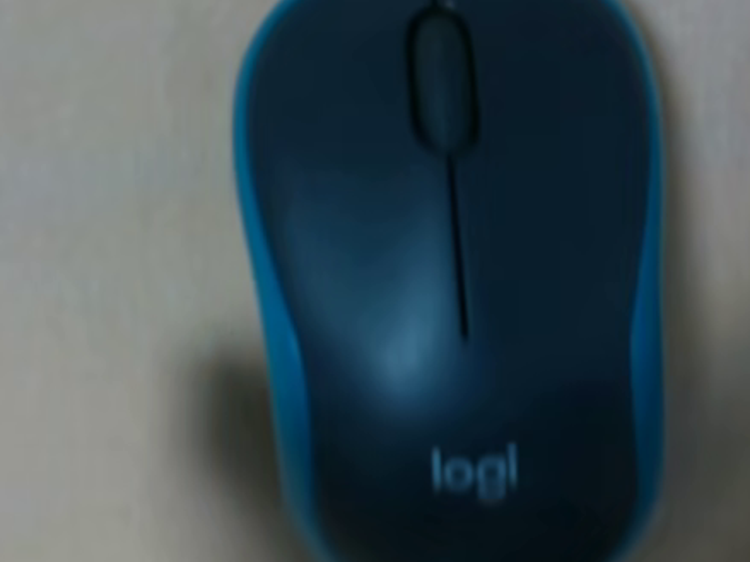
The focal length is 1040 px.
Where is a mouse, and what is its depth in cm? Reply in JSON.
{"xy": [450, 166], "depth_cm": 13.4}
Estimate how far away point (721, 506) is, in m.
0.175
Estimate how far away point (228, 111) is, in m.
0.166
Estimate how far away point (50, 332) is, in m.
0.174
